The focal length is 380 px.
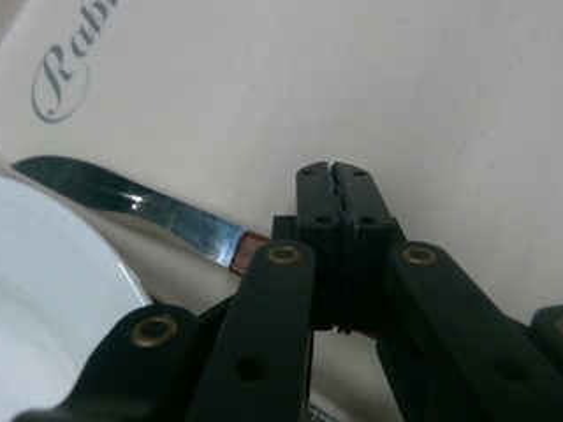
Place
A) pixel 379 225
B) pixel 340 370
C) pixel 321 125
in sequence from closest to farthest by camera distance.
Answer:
pixel 379 225 → pixel 340 370 → pixel 321 125

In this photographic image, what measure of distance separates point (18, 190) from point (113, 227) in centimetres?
3.0

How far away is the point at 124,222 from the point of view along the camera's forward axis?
13.3 centimetres

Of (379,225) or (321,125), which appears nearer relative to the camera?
(379,225)

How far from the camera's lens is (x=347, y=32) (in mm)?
126

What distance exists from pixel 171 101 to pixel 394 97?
79 mm

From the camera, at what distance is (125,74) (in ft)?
0.495

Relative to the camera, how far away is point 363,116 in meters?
0.117

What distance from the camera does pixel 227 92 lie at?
0.441ft

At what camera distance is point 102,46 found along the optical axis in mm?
158

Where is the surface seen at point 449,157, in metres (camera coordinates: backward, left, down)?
(-0.106, -0.048, -0.015)

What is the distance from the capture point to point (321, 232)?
79mm

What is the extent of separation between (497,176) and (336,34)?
0.069m

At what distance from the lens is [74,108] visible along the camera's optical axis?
15.5 centimetres

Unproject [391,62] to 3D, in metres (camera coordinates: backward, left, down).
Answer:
(-0.118, -0.035, -0.047)

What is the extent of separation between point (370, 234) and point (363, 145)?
46mm

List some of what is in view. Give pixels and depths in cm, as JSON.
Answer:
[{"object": "serrated steel blade", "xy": [143, 206], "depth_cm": 13.1}]

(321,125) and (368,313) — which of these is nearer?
(368,313)
